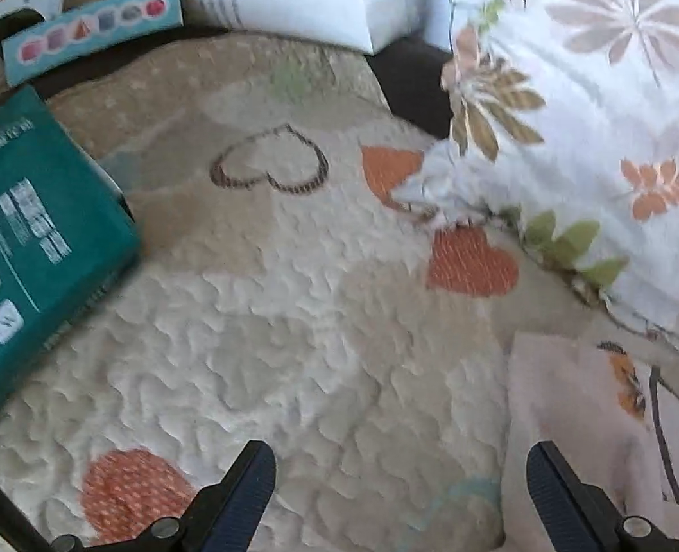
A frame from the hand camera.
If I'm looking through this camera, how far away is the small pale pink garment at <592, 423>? Roughly 22.7 cm from the viewpoint.
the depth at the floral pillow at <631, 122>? I'd say 27.5 cm.
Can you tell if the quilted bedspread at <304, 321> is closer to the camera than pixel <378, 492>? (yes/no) No.
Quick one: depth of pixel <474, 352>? 26.7 cm from the camera.
